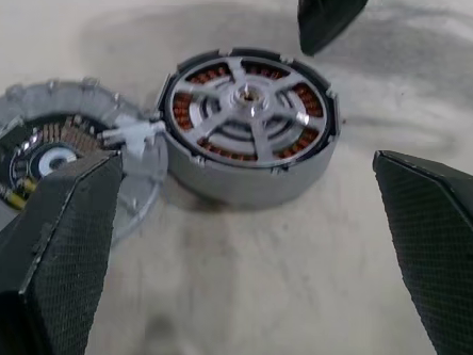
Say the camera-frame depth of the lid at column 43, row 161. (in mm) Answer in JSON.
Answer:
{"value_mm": 163}
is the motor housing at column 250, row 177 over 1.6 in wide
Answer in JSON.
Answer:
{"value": true}
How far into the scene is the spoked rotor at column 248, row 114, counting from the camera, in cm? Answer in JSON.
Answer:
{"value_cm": 19.5}
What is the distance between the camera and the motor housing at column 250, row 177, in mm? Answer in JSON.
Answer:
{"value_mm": 177}
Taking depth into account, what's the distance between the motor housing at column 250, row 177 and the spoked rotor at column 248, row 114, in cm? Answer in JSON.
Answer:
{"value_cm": 3.2}
